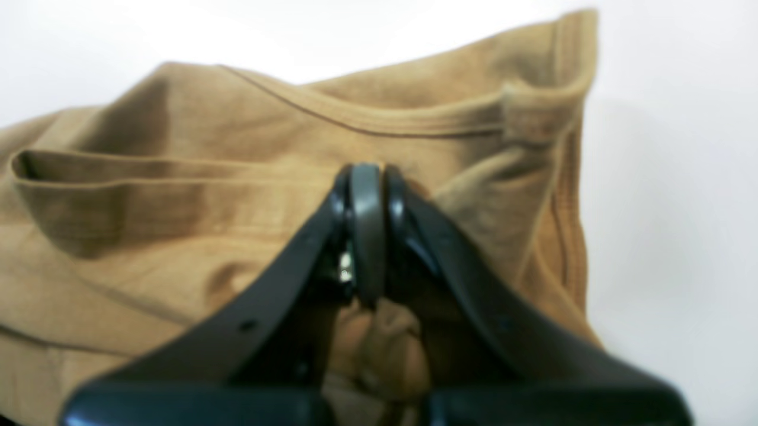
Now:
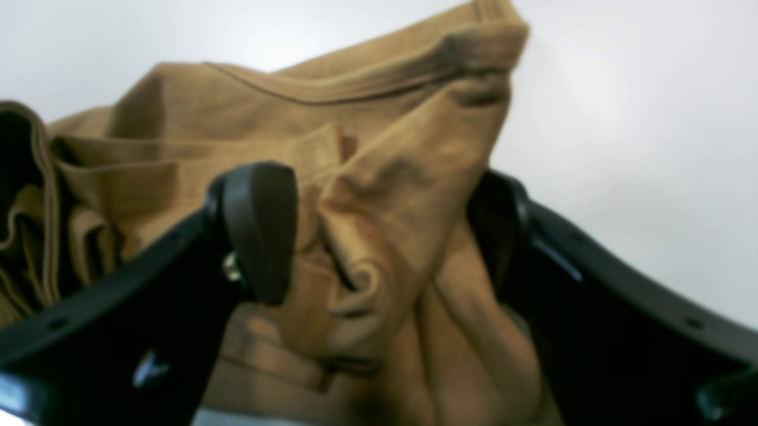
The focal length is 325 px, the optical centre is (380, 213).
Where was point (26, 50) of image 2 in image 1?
out of view
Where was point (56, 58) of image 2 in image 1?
out of view
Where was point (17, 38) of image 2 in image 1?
out of view
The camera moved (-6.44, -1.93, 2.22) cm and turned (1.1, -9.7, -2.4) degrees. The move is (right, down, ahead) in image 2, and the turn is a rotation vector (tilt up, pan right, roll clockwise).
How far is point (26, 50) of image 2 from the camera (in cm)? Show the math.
Match in image 1: out of view, so can't triangulate
Depth by eye: about 19.0 cm
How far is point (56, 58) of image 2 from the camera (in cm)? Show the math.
Match in image 1: out of view, so can't triangulate
Depth by eye: about 18.4 cm
